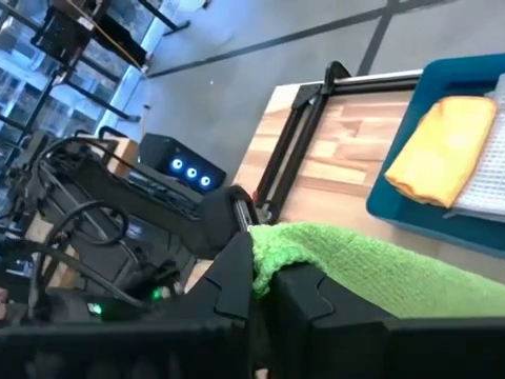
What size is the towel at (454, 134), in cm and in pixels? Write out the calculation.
Actual size ≈ 15.7 cm
Opposite edges: (412, 198), (479, 97)
Apparent size = √((479 − 412)² + (198 − 97)²) = 121 px
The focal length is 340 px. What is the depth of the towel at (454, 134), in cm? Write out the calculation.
Distance from the camera = focal length × actual size / apparent size = 340 × 15.7 / 121 = 44.1 cm
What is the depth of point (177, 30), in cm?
457.3
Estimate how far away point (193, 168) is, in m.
2.158
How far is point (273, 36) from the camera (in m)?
2.693
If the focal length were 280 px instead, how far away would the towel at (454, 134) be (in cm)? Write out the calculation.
Distance from the camera = focal length × actual size / apparent size = 280 × 15.7 / 121 = 36.3 cm
